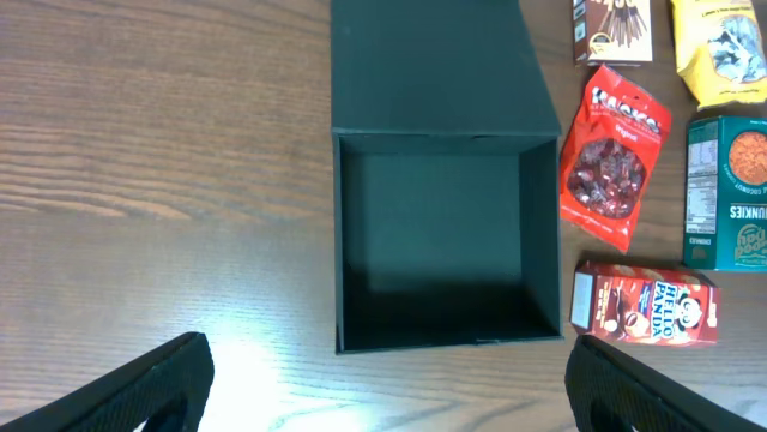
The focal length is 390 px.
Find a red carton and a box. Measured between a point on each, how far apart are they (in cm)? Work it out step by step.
Red carton: at (640, 305), depth ≈ 38.7 cm
Box: at (446, 125), depth ≈ 33.2 cm
Gap in the image plane ≈ 26.3 cm
Depth gap = 38.7 − 33.2 = 5.5 cm
Straight-line distance = √(gap in the image plane² + depth gap²) = √(26.3² + 5.5²) = 26.9 cm
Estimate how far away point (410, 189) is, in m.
0.403
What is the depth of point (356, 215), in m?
0.396
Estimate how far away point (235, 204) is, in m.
0.384
